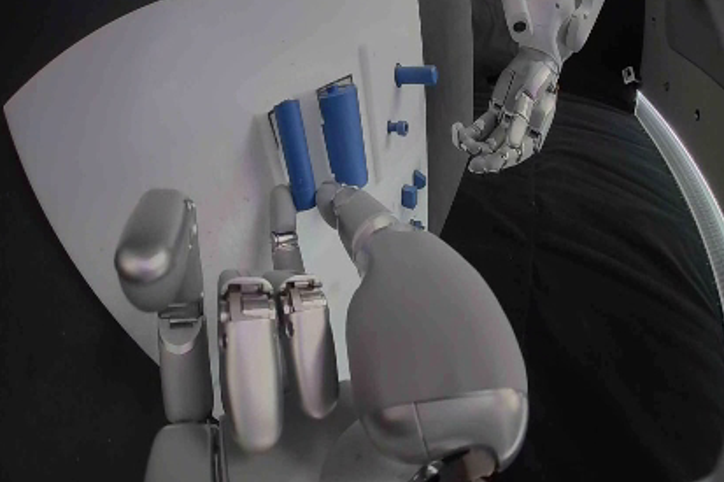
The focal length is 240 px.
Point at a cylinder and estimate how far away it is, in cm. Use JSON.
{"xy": [337, 106], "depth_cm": 14.0}
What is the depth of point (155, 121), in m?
0.087
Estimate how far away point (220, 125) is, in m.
0.114
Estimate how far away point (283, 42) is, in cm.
12.9
